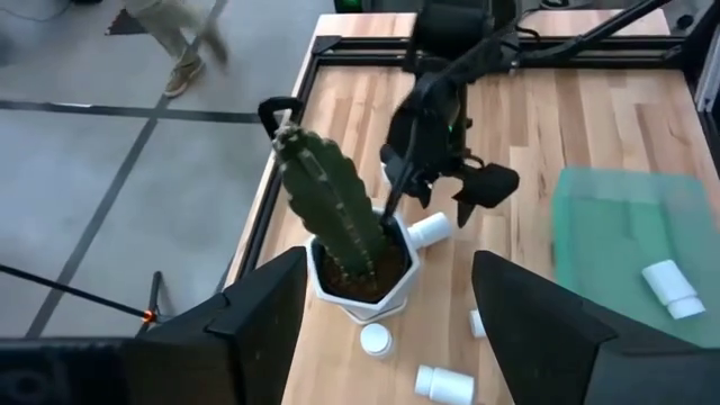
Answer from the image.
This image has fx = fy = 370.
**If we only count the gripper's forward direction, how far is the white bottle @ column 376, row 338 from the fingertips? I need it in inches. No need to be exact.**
11

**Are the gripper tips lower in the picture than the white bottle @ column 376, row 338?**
no

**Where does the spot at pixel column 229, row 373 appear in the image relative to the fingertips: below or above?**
below

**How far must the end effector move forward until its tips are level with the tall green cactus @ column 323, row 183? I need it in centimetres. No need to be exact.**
18

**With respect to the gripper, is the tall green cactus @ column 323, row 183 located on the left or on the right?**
left

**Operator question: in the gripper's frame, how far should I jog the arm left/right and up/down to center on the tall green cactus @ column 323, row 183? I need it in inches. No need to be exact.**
left: 2 and down: 1

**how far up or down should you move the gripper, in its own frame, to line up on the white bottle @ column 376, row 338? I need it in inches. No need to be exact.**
down: 10

